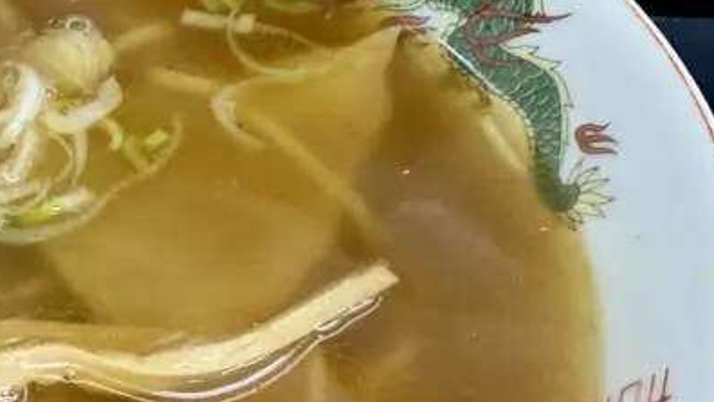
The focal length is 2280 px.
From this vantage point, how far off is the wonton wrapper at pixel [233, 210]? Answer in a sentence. The camera sees the wonton wrapper at pixel [233, 210] at a depth of 0.337 metres.
